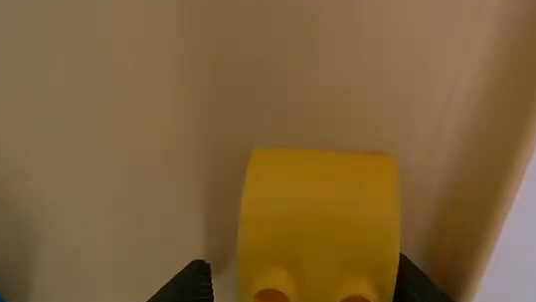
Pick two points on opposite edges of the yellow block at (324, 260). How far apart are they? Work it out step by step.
Real size ≈ 3.2 cm
Edges: (238, 260), (398, 260)
Size in the image = 398 − 238 = 160 px
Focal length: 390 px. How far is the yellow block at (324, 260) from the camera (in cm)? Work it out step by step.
Distance from the camera = focal length × real size ÷ size in the image = 390 × 3.2 ÷ 160 = 7.8 cm
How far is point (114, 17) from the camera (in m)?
0.09
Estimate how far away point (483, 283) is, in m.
0.10
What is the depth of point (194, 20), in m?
0.09
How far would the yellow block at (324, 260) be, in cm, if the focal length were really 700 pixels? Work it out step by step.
Distance from the camera = focal length × real size ÷ size in the image = 700 × 3.2 ÷ 160 = 14.0 cm
